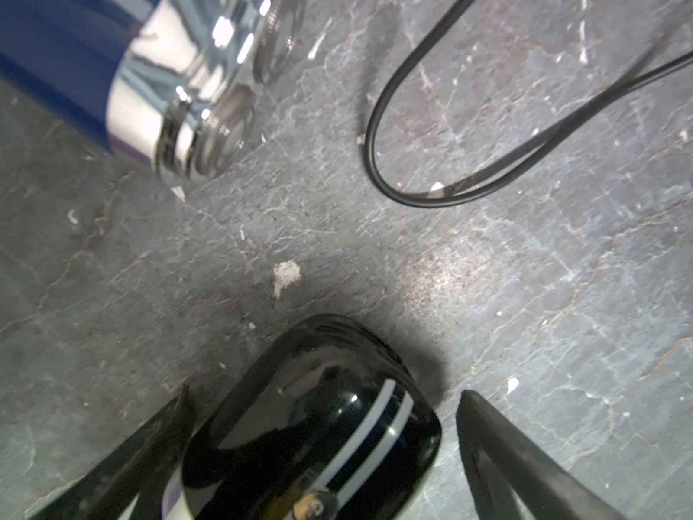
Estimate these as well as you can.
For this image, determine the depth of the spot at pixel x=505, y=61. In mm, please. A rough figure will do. 86 millimetres
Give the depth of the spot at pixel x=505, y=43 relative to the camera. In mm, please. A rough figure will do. 85 millimetres
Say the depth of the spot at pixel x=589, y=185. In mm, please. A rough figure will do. 99 millimetres
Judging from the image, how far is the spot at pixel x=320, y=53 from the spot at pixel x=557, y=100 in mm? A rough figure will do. 72 millimetres
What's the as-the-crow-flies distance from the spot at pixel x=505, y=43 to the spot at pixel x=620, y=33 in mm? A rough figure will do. 36 millimetres
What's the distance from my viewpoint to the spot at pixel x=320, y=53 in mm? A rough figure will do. 77 millimetres
